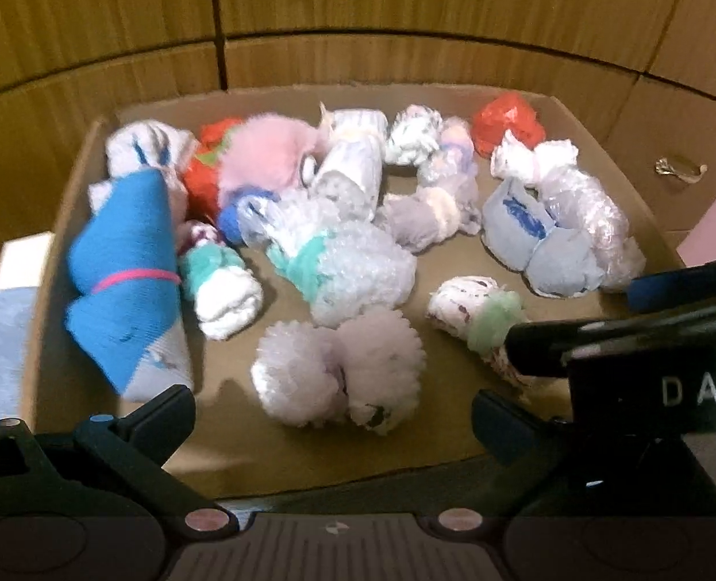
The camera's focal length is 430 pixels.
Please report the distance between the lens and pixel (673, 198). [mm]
345 millimeters
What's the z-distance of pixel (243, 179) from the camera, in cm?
19.3 centimeters
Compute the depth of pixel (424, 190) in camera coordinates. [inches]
8.2 inches
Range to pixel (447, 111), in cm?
25.9 centimeters
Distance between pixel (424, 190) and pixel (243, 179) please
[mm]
87 millimeters
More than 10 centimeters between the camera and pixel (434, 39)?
Yes
